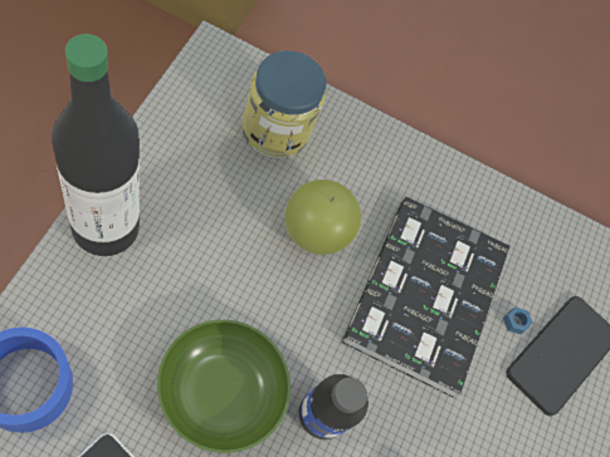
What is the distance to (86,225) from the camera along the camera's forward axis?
26.82 inches

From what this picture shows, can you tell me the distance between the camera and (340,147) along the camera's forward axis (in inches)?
34.43

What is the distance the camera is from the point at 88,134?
559 mm

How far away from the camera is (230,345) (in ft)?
2.388

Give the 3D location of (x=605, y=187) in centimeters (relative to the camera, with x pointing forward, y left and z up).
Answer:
(178.8, -72.7, 9.8)

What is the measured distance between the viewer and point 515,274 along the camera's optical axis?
0.851 m

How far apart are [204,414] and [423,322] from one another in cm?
25.9

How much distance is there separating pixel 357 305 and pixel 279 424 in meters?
0.160

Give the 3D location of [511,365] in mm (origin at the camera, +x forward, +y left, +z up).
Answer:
(791, -226, -152)

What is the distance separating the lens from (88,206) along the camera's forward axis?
25.23 inches

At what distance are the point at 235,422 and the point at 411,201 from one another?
331 mm

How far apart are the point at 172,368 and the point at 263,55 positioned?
1.414 feet

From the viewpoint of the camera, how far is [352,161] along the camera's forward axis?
87.0 centimetres

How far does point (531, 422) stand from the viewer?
776 mm
